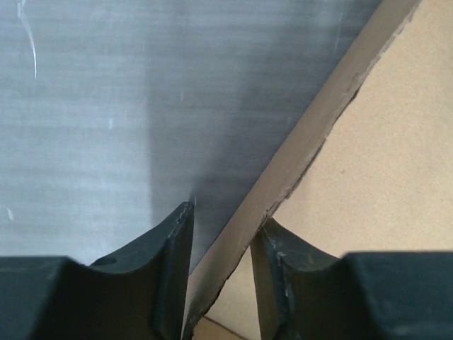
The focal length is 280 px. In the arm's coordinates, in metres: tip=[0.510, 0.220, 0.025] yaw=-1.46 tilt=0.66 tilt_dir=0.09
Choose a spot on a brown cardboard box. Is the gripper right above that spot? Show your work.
Brown cardboard box: at (375, 190)
Going straight down, the gripper lands at: (218, 204)
Gap right in the picture ≈ 0.086 m
Gap up in the picture ≈ 0.007 m
Picture right, in the arm's axes = (cos(yaw), sin(yaw)) = (cos(-1.46), sin(-1.46)) = (0.111, -0.994)
Picture up, in the arm's axes = (-sin(yaw), cos(yaw)) = (0.994, 0.111)
Move = gap right × picture right + gap up × picture up = 0.086 × (0.111, -0.994) + 0.007 × (0.994, 0.111) = (0.017, -0.085) m
Goal = tip + move = (0.510, 0.220) + (0.017, -0.085) = (0.527, 0.135) m
Length of the move = √(0.017² + (-0.085)²) = 0.087 m
Lined up (within 0.02 m)? 0.087 ≥ 0.02, so no
